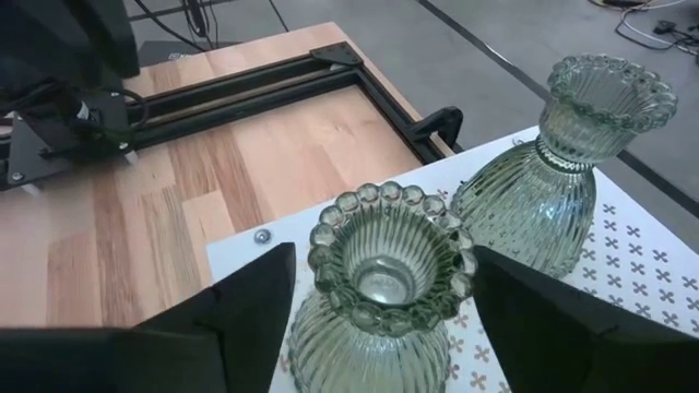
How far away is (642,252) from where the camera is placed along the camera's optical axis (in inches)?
7.15

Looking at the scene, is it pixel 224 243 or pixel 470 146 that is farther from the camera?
pixel 470 146

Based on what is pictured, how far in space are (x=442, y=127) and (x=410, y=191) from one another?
36.0 centimetres

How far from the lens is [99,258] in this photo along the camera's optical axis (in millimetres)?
349

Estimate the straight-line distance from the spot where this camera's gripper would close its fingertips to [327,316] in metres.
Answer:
0.026

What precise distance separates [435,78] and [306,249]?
6.354ft

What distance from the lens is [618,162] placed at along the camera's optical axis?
1578 mm

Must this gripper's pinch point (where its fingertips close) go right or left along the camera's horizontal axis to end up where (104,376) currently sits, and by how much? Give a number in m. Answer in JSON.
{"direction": "left", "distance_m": 0.035}

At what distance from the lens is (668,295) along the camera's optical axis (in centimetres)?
16.8

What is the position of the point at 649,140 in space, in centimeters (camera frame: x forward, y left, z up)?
(166.1, -140.4, 26.5)

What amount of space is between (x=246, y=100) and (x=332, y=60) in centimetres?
13.9

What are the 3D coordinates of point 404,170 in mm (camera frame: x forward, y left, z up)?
(418, -63, 30)

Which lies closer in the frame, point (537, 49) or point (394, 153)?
point (394, 153)

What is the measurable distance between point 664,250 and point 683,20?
313.2 cm

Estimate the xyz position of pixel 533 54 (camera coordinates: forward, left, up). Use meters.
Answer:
(2.091, -1.081, 0.844)

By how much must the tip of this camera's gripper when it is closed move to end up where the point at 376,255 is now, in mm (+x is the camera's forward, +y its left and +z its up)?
(-10, 3, 2)

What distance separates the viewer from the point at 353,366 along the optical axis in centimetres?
10.7

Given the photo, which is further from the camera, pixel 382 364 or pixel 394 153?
pixel 394 153

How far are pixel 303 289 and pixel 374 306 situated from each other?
0.092m

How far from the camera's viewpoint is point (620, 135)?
11.2cm

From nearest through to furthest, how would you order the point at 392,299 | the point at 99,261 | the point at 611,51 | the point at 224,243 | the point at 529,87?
the point at 392,299 → the point at 224,243 → the point at 99,261 → the point at 529,87 → the point at 611,51

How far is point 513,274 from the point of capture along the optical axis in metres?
0.080

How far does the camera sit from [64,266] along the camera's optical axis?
343mm

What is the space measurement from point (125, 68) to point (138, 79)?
1.738ft

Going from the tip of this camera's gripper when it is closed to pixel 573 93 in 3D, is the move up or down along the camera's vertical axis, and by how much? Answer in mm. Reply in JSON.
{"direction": "up", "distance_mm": 53}

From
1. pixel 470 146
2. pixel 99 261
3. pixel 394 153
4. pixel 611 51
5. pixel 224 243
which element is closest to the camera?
pixel 224 243

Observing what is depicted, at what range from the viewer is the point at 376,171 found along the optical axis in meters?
0.417
